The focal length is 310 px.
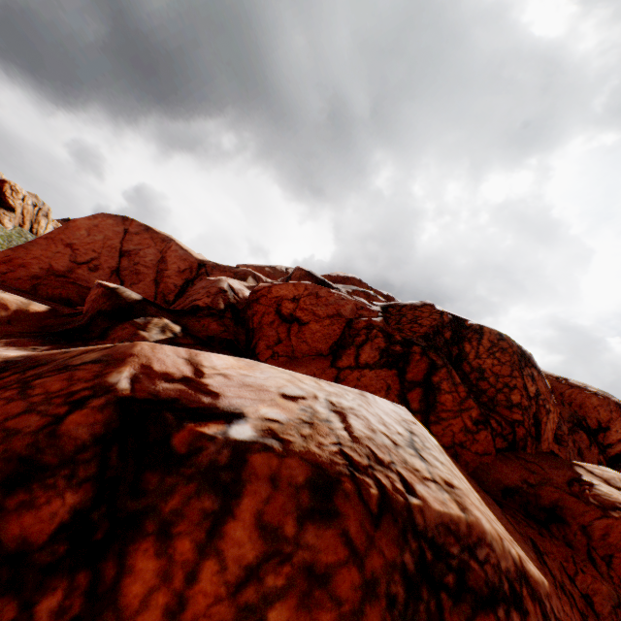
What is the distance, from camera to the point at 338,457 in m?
4.20

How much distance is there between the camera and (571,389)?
2291 cm

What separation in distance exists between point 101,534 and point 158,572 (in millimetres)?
762

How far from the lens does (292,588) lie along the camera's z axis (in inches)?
124

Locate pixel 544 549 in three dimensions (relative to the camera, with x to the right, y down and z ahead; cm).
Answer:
(640, 654, 848)

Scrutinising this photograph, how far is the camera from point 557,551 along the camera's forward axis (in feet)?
31.6

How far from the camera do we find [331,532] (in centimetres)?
342

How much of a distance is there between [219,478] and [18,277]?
28360 mm

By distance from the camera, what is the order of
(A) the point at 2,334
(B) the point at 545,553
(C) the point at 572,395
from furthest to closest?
(C) the point at 572,395 > (A) the point at 2,334 > (B) the point at 545,553

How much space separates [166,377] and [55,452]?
1640mm

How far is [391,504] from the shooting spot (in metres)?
3.91

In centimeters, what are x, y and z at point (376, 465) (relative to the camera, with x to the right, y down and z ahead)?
(96, 224, 450)

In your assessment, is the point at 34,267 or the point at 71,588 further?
the point at 34,267

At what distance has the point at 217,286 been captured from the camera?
18.9 m

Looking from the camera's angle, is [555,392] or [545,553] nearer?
[545,553]

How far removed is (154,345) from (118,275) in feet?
77.3

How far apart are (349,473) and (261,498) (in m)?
1.12

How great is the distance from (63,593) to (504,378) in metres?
16.6

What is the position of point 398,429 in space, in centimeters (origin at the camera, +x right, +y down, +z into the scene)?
(182, 246, 644)

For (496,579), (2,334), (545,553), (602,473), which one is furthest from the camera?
(602,473)

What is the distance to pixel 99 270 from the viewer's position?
2498 cm

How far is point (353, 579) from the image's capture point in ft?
10.5

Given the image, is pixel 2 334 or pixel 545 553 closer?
pixel 545 553
